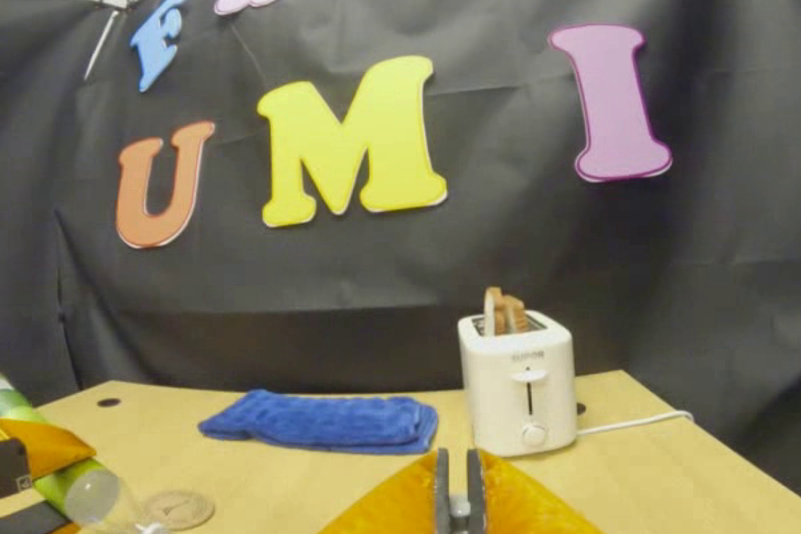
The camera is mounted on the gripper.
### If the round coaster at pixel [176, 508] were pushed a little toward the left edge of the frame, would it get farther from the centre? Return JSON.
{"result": "yes"}

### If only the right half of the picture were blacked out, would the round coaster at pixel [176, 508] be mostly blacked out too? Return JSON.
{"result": "no"}

